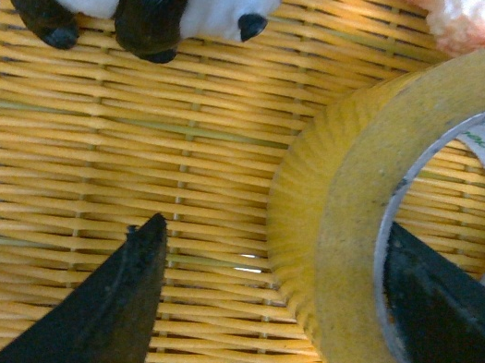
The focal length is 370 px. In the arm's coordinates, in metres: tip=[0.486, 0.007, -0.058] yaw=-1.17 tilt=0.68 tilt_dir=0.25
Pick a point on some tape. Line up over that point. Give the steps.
Tape: pixel (345, 175)
Spot straight below the gripper: (251, 224)
Offset right in the picture ≈ 0.011 m
Offset up in the picture ≈ 0.013 m
Picture right, in the arm's axes = (cos(yaw), sin(yaw)) = (cos(-1.17), sin(-1.17)) = (0.390, -0.921)
Picture up, in the arm's axes = (-sin(yaw), cos(yaw)) = (0.921, 0.390)
Move = offset right × picture right + offset up × picture up = 0.011 × (0.390, -0.921) + 0.013 × (0.921, 0.390) = (0.016, -0.005) m
Target = tip + move = (0.486, 0.007) + (0.016, -0.005) = (0.502, 0.002) m
Distance to move = √(0.016² + (-0.005)²) = 0.017 m
Already lined up (within 0.02 m)? 0.017 < 0.02, so yes
